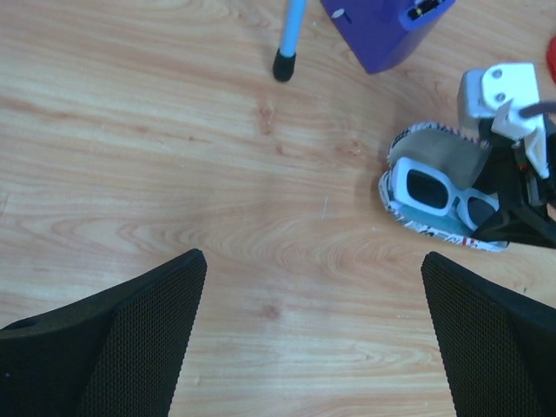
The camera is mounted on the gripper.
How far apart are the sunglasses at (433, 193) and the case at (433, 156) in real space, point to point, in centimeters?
Around 3.9 centimeters, point to point.
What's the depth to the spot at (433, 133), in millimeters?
Approximately 330 millimeters.
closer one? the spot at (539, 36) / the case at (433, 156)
The case at (433, 156) is closer.
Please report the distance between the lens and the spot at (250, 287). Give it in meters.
Approximately 0.314 meters.
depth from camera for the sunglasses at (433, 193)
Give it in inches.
Estimated at 13.2 inches.
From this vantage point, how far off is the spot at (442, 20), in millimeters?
Looks like 424 millimeters.
